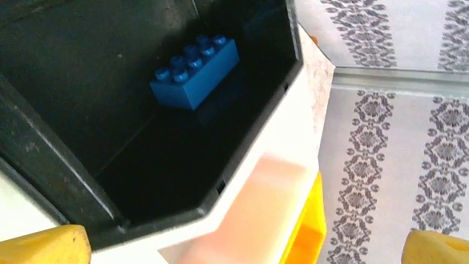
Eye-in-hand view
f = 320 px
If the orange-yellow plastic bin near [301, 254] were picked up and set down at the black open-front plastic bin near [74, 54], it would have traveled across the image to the left.
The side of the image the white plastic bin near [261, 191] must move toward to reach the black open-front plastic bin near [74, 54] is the left.
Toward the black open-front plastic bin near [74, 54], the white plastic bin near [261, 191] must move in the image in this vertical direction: up.
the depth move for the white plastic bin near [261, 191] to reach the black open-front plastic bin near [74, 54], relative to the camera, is closer
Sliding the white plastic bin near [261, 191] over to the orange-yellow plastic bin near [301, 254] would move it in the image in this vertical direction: down.
